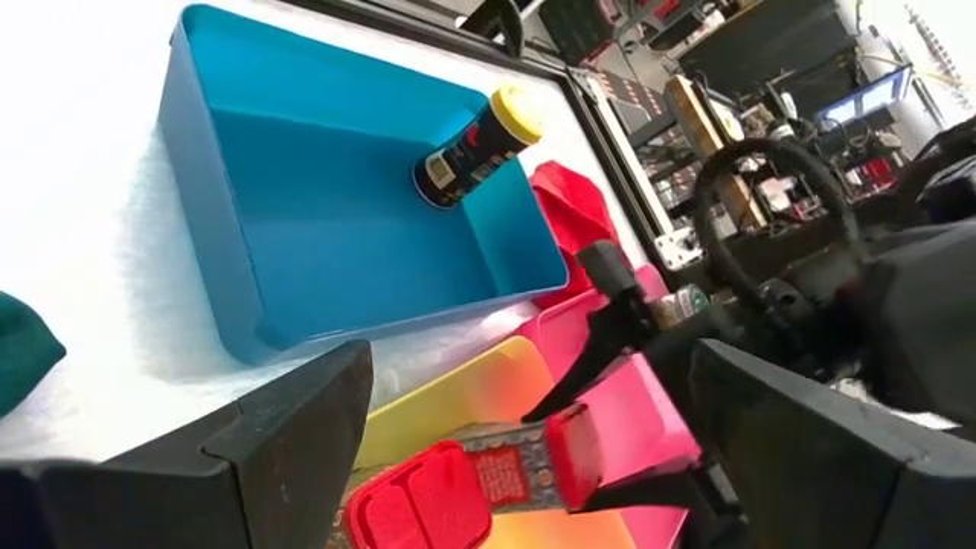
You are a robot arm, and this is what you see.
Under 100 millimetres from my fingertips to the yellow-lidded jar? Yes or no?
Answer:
no
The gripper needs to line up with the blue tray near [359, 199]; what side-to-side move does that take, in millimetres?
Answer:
109 millimetres left
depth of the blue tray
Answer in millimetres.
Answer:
365 millimetres
